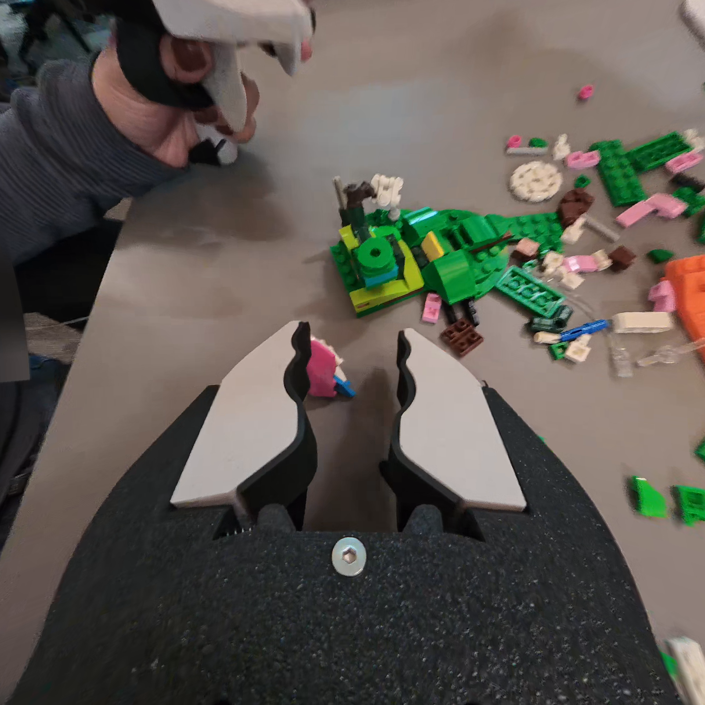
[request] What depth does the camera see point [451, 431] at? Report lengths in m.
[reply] Around 0.077 m.
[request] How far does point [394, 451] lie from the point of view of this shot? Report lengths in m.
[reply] 0.072 m, roughly.
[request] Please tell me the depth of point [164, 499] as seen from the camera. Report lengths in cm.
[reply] The camera is 6.1 cm from point [164, 499].
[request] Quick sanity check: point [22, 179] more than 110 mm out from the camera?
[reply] Yes.
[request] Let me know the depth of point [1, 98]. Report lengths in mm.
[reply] 1430 mm or so.
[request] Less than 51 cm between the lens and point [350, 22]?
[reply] Yes.
